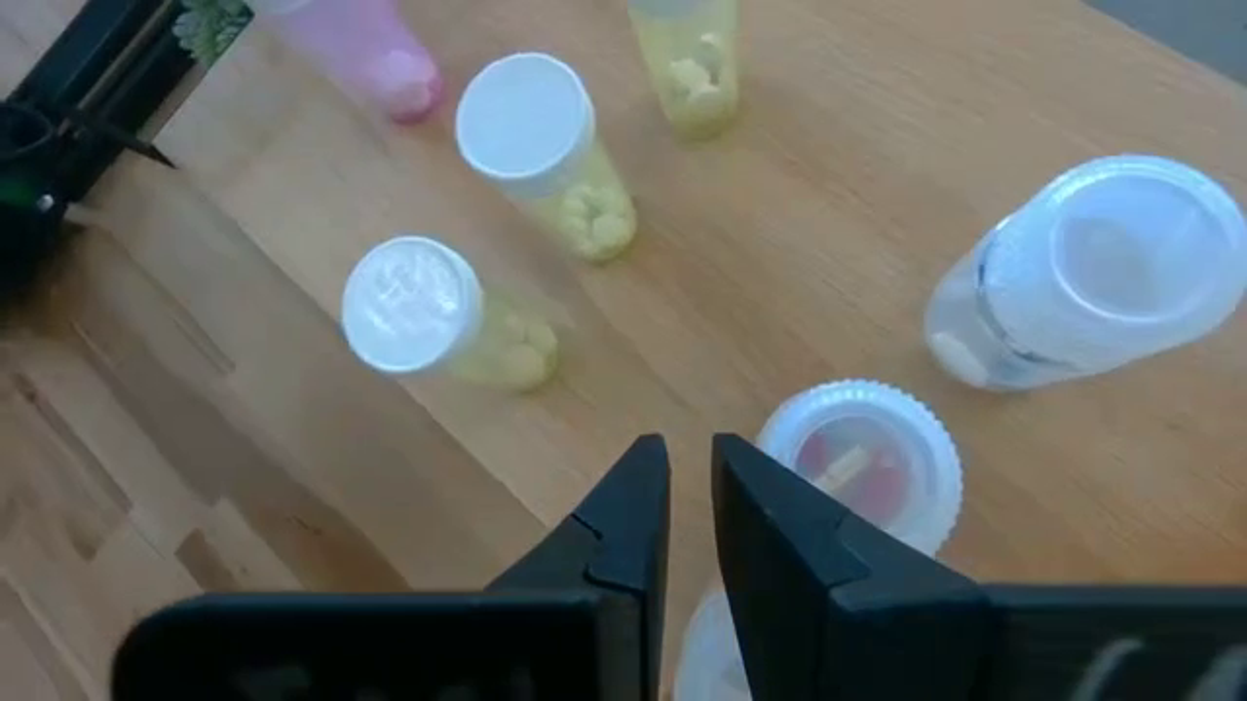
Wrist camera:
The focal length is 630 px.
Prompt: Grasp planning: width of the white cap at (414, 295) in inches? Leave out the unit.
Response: 1.1

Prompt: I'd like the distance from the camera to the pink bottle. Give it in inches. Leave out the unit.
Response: 6.3

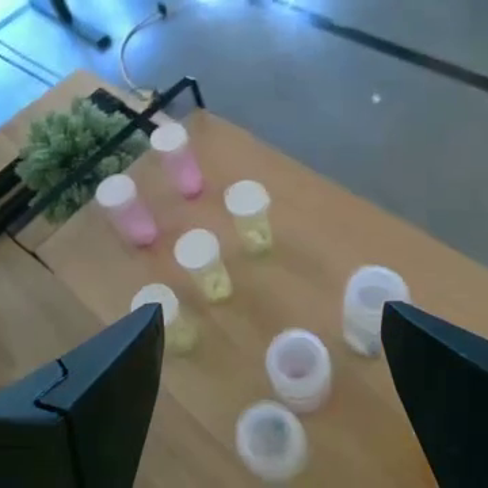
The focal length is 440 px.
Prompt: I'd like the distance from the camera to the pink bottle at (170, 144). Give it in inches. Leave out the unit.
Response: 12.2

